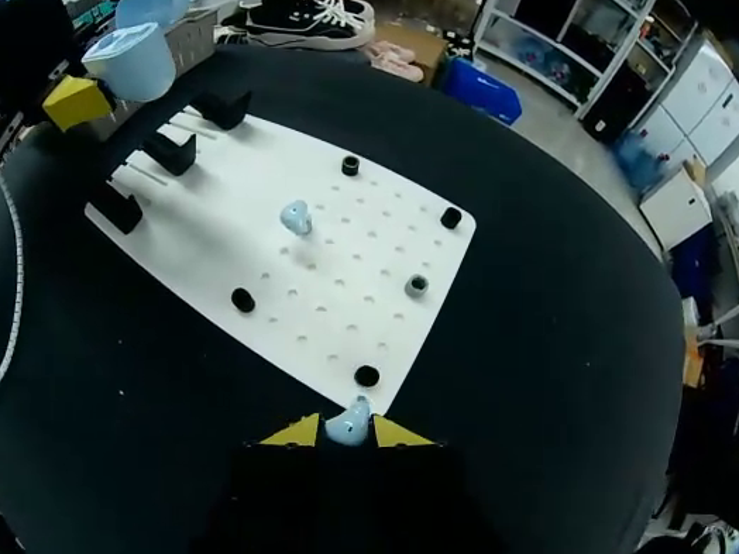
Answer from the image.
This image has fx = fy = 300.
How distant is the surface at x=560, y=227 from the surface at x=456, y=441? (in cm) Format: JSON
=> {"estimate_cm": 21.5}
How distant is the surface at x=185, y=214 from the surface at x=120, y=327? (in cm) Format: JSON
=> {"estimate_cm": 9.3}
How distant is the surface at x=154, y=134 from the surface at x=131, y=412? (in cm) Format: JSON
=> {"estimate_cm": 21.2}
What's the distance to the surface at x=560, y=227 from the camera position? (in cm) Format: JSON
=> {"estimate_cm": 24.1}
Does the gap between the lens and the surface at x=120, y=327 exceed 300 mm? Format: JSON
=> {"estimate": false}
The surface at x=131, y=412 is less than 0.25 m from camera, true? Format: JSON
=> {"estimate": true}
